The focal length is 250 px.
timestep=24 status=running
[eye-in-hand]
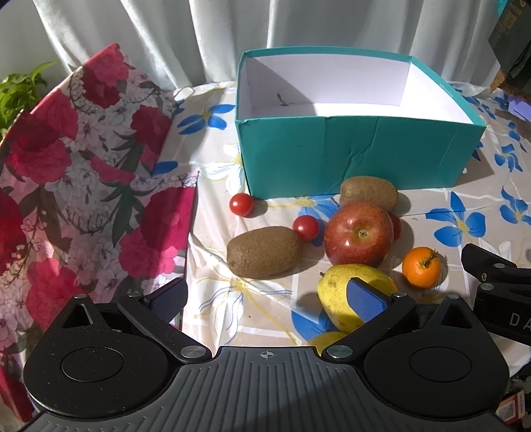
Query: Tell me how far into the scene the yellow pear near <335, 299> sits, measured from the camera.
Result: 6.9 inches
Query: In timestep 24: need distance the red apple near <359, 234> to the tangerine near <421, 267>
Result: 2.7 inches
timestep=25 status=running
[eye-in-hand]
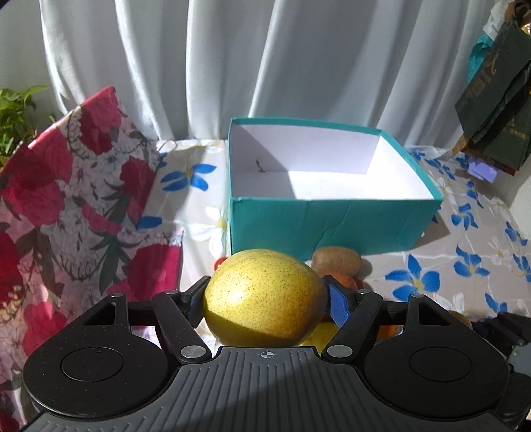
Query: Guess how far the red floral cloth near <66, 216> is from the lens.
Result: 9.0 inches
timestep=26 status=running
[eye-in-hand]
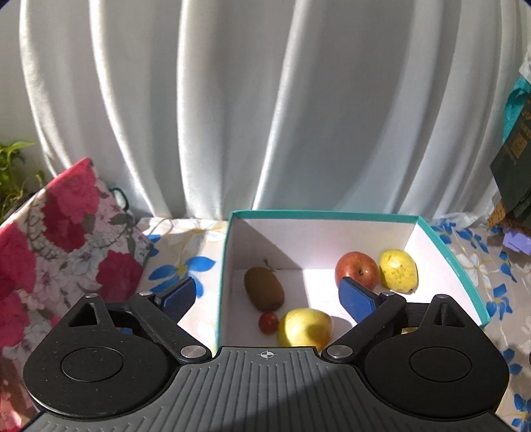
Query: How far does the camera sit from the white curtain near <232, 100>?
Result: 13.3 inches
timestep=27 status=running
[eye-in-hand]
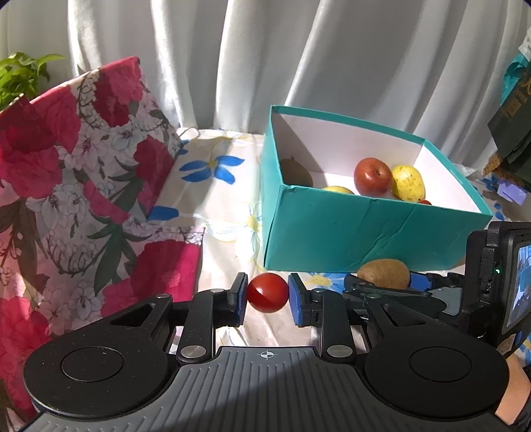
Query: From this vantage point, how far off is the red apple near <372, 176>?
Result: 13.7 inches
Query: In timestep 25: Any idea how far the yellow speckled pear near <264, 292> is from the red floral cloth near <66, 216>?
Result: 10.7 inches
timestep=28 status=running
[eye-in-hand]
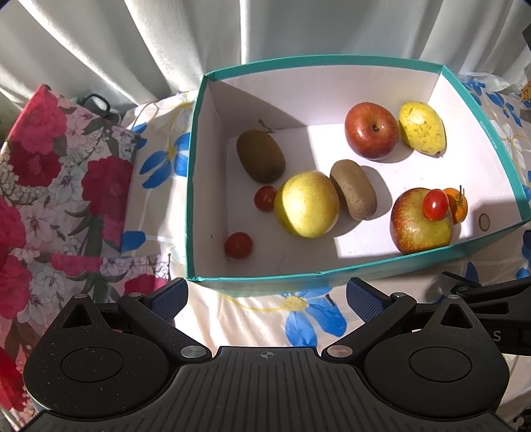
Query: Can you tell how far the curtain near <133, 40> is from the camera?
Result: 10.4 inches
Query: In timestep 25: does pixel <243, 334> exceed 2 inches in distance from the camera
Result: Yes
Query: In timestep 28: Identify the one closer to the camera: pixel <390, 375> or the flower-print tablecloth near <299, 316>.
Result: Pixel <390, 375>
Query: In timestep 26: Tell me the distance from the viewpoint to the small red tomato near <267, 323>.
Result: 11.0 inches
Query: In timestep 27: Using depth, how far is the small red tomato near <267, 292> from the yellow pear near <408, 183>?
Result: 13.6 inches
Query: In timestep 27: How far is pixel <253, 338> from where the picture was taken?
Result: 8.0 inches
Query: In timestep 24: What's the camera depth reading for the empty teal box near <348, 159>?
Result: 9.3 inches
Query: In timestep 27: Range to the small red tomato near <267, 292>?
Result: 5.0 inches
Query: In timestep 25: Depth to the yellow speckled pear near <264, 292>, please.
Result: 3.9 inches
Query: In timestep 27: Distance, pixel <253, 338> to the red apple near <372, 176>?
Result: 11.1 inches
